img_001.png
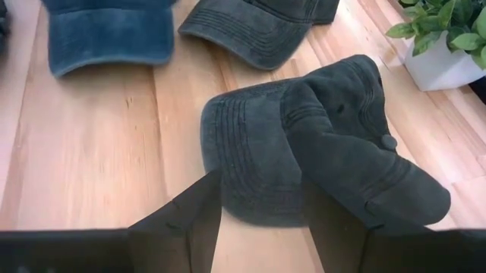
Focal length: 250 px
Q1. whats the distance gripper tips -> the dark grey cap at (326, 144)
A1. About 11.5 centimetres.

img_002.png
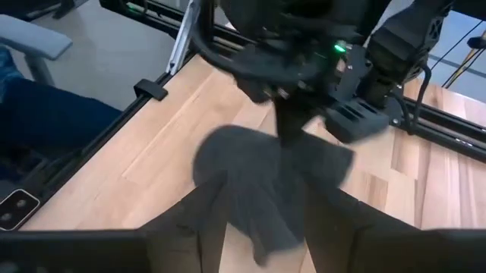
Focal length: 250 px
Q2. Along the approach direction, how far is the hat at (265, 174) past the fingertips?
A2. About 22.6 centimetres.

